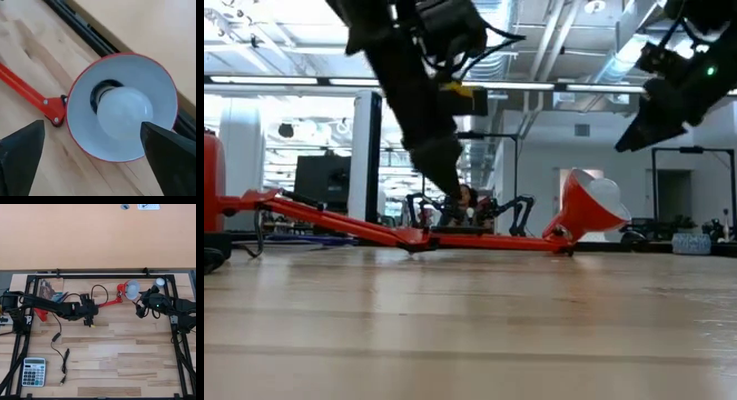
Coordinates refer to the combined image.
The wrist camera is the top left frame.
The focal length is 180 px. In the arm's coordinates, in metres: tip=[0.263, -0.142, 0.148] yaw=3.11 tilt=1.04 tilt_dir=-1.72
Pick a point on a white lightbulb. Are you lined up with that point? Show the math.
White lightbulb: at (124, 113)
Spot straight below the gripper: (62, 186)
Gap right in the picture ≈ 0.049 m
Gap up in the picture ≈ 0.051 m
Picture right, in the arm's axes = (cos(yaw), sin(yaw)) = (cos(3.11), sin(3.11)) = (-1.000, 0.032)
Picture up, in the arm's axes = (-sin(yaw), cos(yaw)) = (-0.032, -1.000)
Move = gap right · picture right + gap up · picture up = 0.049 · (-1.000, 0.032) + 0.051 · (-0.032, -1.000) = (-0.051, -0.049) m
Target = tip + move = (0.263, -0.142) + (-0.051, -0.049) = (0.212, -0.191) m
Distance to move = √((-0.051)² + (-0.049)²) = 0.071 m
Lined up (within 0.02 m)? 0.071 ≥ 0.02, so no
